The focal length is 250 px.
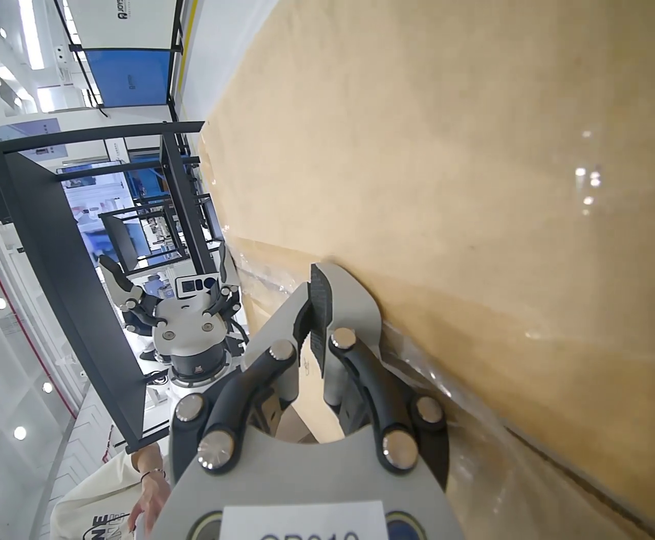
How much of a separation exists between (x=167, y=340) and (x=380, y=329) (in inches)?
9.76

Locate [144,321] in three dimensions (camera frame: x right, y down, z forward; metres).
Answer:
(-0.170, 0.048, 0.240)

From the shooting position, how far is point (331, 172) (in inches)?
4.04

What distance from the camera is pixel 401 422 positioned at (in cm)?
6.3

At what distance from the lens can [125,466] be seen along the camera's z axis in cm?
64.5

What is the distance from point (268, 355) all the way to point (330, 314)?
0.027 meters

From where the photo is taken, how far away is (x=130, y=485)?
2.111 ft

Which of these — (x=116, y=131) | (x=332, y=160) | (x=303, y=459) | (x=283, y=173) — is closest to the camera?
(x=303, y=459)

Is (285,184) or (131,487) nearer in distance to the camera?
(285,184)

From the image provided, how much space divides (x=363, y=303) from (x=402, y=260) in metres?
0.023

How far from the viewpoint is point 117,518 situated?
23.89 inches

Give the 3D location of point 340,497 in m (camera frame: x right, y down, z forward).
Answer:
(0.005, 0.048, 0.051)

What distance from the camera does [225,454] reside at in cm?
5.5

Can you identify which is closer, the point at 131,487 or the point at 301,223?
the point at 301,223

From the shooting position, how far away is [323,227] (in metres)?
0.119

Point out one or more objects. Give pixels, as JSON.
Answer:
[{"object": "cardboard", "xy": [434, 153]}]

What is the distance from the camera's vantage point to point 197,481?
5.3 cm

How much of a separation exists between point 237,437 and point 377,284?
0.069 m
